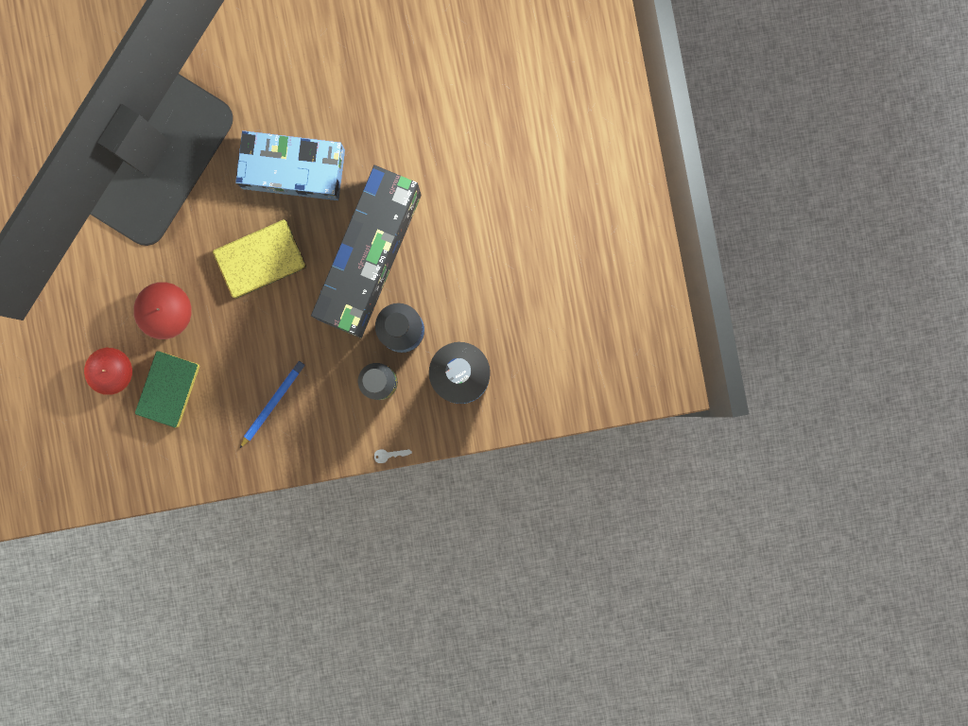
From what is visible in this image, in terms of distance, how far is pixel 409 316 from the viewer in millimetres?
2744

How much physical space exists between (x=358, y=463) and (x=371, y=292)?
270 mm

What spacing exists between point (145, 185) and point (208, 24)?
23.4 cm

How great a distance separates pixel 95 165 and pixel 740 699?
1.520 metres

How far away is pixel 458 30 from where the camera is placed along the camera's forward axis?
2.902 meters

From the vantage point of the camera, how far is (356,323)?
2732 millimetres

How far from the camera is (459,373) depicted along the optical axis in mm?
2590

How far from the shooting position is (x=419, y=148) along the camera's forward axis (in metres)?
2.898

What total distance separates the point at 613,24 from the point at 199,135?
1.864 feet

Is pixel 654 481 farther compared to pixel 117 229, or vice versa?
pixel 654 481

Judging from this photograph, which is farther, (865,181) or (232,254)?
(865,181)

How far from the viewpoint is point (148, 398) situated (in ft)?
9.388

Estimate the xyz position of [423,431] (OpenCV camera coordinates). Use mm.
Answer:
(-81, 91, 2890)

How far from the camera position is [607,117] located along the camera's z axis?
2.899 meters

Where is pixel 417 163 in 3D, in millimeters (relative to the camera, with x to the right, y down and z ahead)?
(-88, -265, 2898)

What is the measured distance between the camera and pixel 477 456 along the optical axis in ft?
11.895

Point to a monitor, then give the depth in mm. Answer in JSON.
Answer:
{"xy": [121, 131], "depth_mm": 2618}
